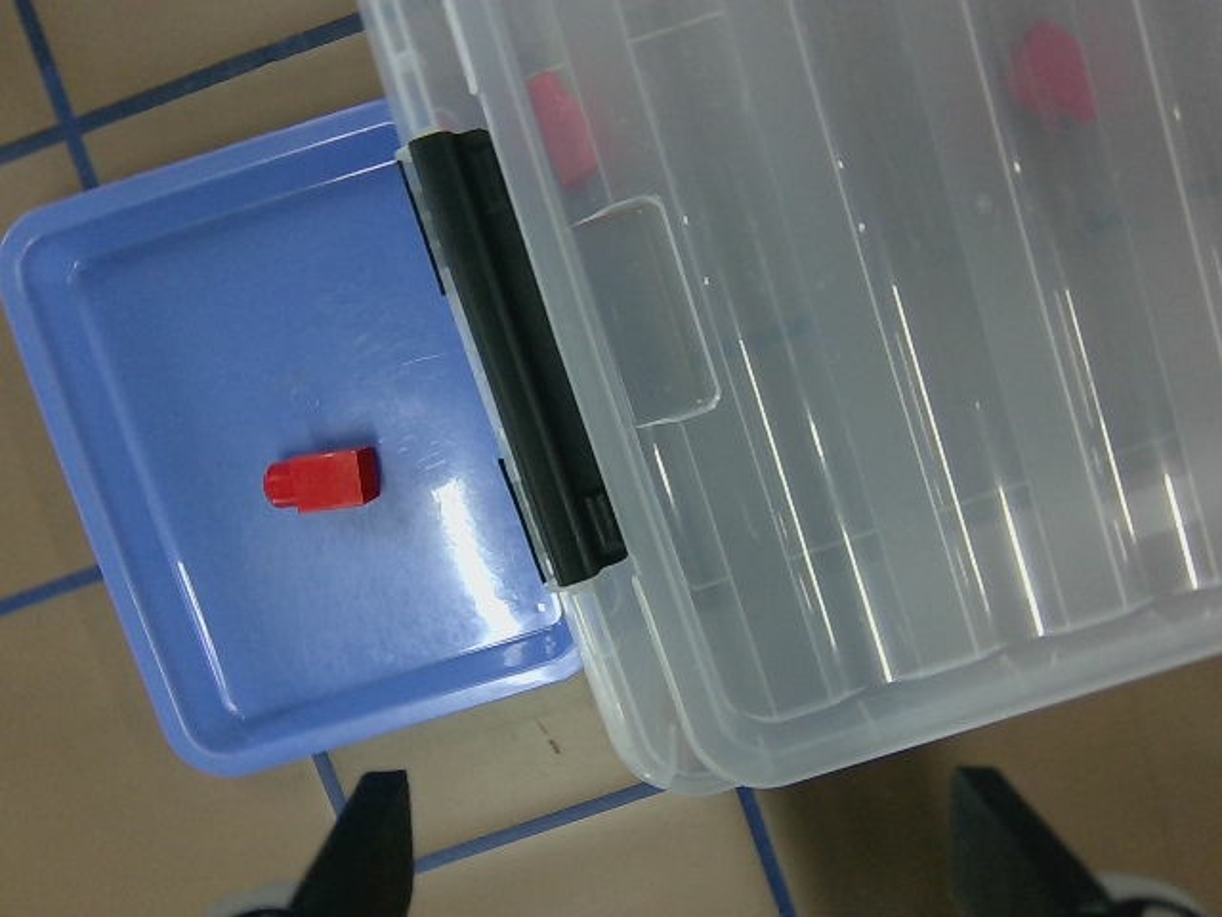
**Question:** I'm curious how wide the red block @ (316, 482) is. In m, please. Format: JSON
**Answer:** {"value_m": 0.031}

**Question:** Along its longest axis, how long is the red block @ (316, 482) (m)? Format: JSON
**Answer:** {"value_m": 0.062}

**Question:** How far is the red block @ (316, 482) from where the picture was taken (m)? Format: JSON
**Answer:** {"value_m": 0.489}

